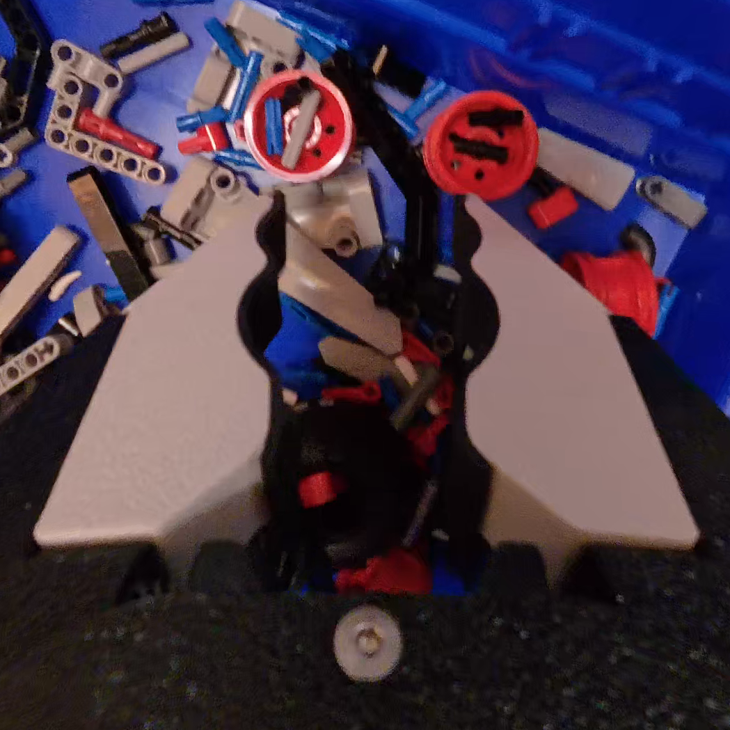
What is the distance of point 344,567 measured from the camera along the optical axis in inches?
7.74

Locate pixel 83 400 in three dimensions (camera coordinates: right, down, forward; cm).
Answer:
(-3.9, 0.4, 8.1)

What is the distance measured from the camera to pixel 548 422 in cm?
7.8

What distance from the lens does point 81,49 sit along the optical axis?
0.515 feet

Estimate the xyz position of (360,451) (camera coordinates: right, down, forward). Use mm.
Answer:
(-1, 25, 180)

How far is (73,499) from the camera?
70mm

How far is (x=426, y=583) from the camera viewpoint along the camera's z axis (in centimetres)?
20.2

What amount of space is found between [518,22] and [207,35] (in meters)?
0.11

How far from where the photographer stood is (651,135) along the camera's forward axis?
0.14 meters

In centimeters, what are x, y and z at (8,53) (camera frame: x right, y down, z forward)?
(-11.4, -10.0, 16.5)

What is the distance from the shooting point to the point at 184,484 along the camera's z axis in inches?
2.83

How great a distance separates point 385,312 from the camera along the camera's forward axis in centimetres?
17.8

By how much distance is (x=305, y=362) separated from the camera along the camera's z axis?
7.88 inches
